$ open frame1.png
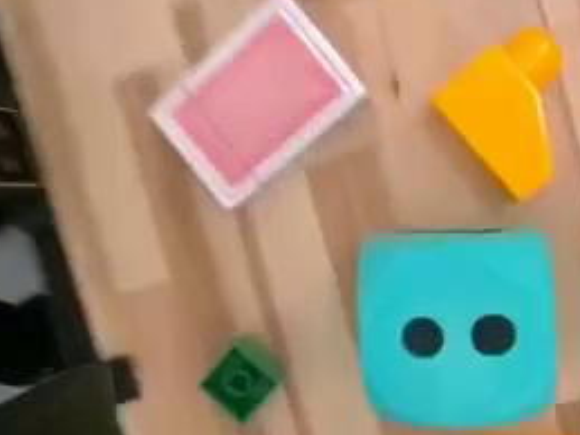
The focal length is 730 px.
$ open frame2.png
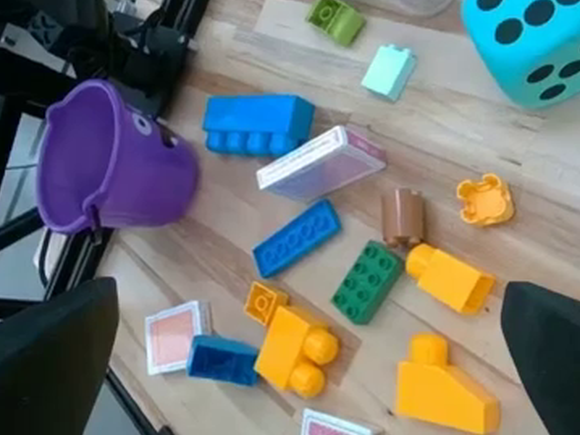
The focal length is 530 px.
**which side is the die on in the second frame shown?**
Right

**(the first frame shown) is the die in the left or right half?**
Right

